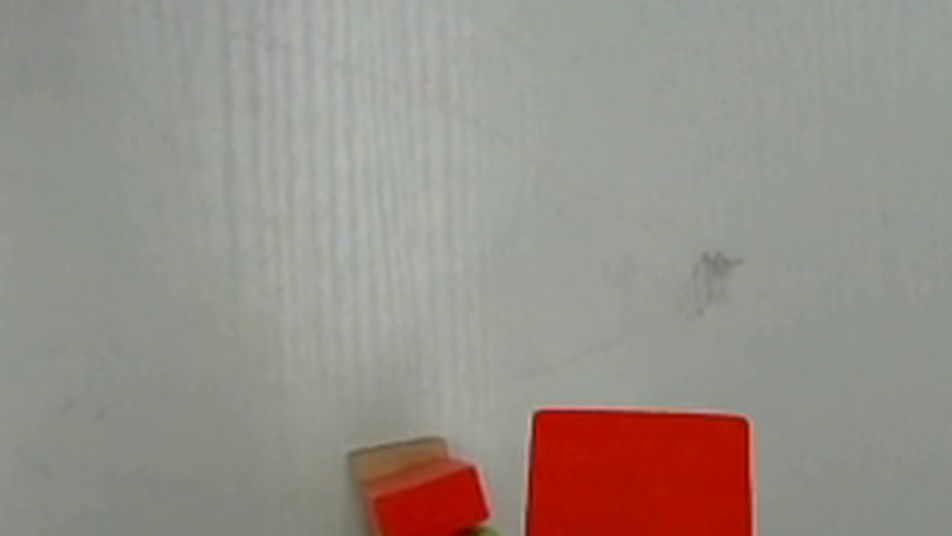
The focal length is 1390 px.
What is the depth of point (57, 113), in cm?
35.2
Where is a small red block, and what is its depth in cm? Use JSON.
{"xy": [425, 502], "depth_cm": 30.9}
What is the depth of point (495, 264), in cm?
38.2
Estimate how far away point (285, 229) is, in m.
0.368
